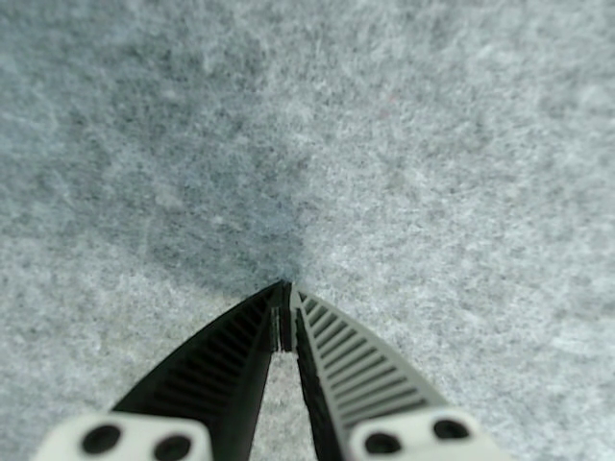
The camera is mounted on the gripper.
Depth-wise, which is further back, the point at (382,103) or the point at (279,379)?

the point at (279,379)

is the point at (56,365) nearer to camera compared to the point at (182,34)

no

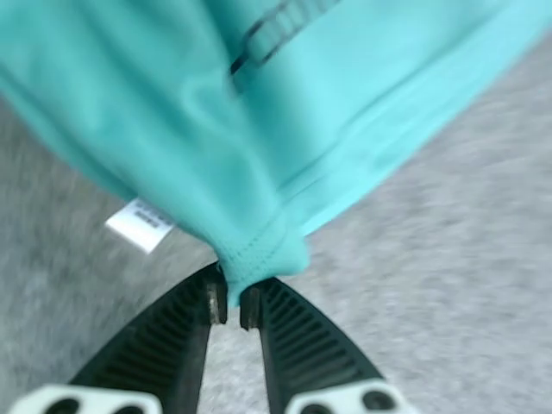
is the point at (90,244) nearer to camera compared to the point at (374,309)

yes

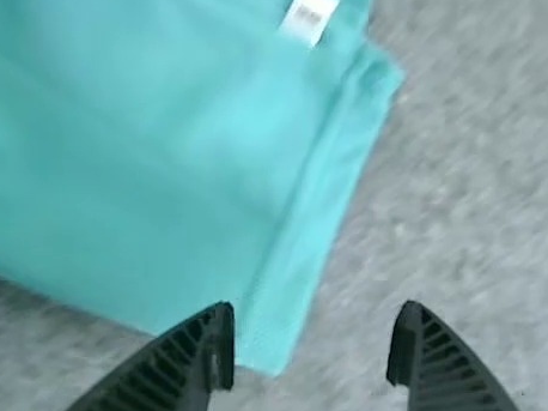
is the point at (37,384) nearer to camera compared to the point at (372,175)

yes

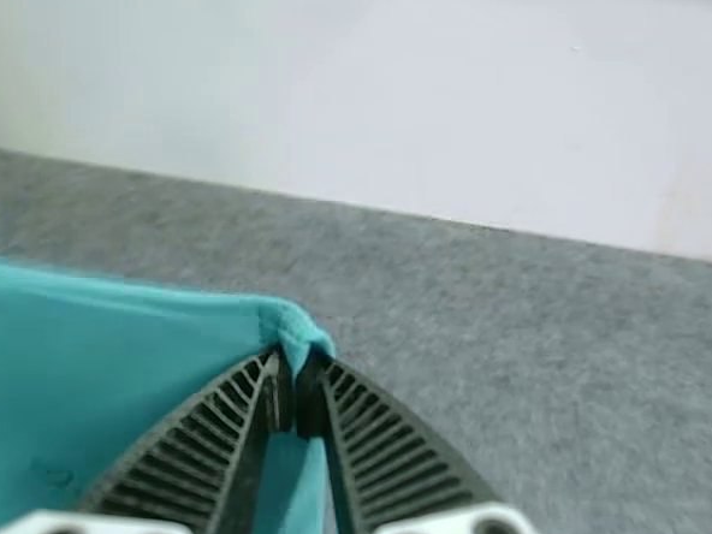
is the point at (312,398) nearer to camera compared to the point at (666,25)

yes

